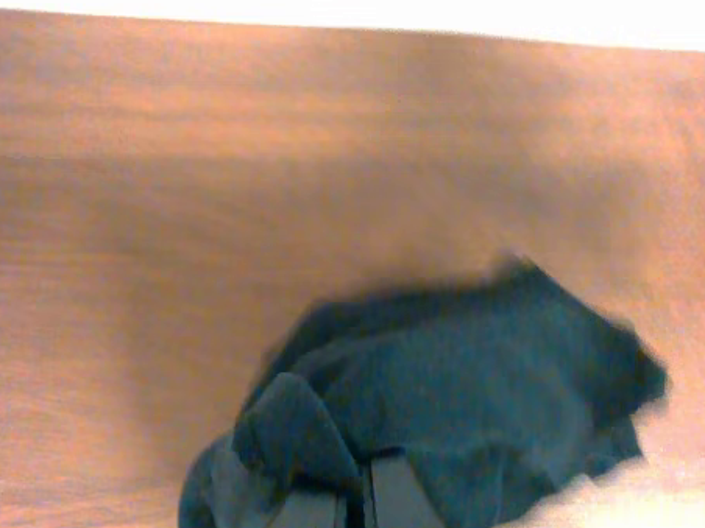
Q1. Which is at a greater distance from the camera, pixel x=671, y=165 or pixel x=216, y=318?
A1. pixel x=671, y=165

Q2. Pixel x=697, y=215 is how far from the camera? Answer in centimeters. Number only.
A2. 42.5

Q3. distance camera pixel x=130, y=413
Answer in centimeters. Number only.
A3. 32.1

